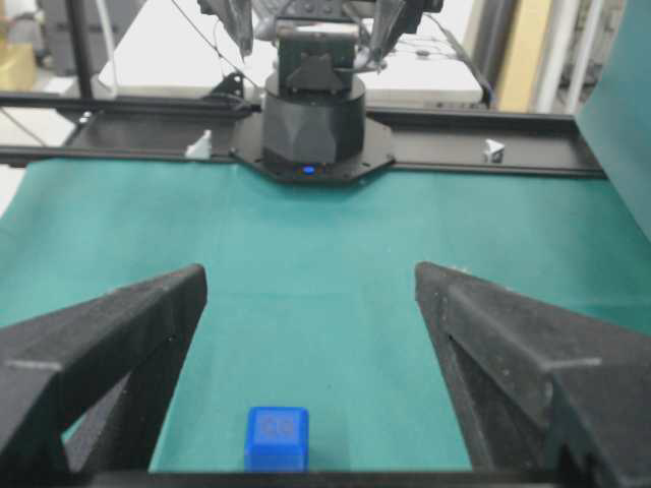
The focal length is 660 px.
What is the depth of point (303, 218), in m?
0.683
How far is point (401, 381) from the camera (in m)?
0.510
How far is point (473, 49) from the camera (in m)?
1.945
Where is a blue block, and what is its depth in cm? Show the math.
Pixel: (279, 429)
Endpoints: (246, 439), (307, 439)
Apparent span = 307 − 246 = 61 px
True span ≈ 3.8 cm
Distance from the camera = focal length × true span ÷ apparent span = 660 × 3.8 ÷ 61 = 41.1 cm
